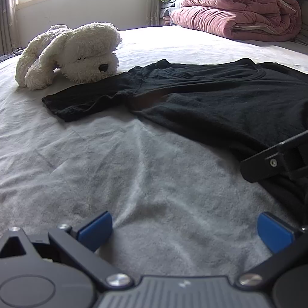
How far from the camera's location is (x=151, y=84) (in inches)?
13.40

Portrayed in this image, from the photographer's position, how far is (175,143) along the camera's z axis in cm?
20.9

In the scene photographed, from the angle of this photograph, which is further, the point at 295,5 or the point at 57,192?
the point at 295,5

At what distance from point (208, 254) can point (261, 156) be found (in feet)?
0.222

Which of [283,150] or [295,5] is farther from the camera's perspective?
[295,5]

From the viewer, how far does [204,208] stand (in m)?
0.147

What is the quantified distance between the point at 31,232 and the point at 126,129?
14.1 cm

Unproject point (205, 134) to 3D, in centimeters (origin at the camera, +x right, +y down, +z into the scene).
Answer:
(4.7, -1.9, 20.5)

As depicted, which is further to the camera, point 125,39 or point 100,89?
point 125,39

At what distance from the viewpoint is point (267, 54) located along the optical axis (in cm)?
59.0

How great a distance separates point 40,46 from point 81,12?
2.004m

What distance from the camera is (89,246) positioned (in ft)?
0.356

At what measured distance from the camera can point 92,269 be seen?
0.064 m

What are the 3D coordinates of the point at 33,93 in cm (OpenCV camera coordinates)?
(-23.3, -11.5, 37.8)

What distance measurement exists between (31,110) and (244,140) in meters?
0.303

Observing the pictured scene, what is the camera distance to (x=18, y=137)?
24.5 cm

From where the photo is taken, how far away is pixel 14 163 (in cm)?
20.0
